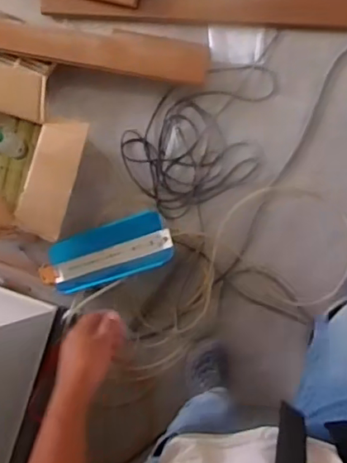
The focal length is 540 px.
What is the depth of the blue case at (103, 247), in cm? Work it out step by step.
Endpoints: (53, 272), (170, 232)
Physical span ≈ 36.7 cm
Span in the image = sqrt((170 - 53)^2 + (272 - 232)^2) = 124 px
Depth = focal length * physical span / span in the image = 540 * 36.7 / 124 = 159.8 cm
